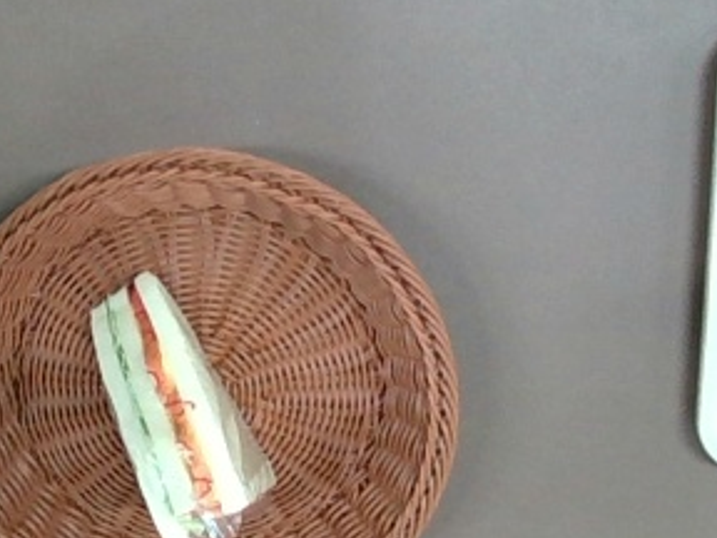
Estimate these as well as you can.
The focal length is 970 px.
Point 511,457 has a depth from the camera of 61cm.
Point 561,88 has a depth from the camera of 56cm.
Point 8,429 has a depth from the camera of 55cm.
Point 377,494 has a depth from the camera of 57cm.
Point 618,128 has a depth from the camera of 57cm.
